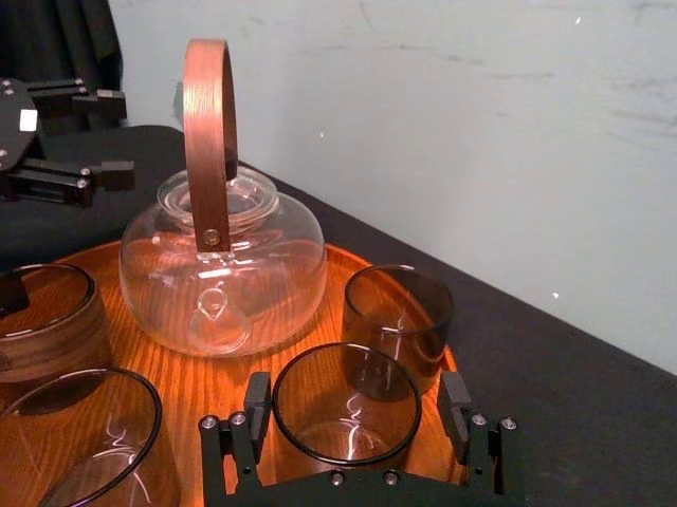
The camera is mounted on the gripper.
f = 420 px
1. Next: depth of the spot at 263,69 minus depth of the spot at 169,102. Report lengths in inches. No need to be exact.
-9
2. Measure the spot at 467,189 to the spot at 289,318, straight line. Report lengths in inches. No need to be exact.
8
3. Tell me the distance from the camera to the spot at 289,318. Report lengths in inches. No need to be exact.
11
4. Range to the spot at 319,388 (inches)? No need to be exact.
8
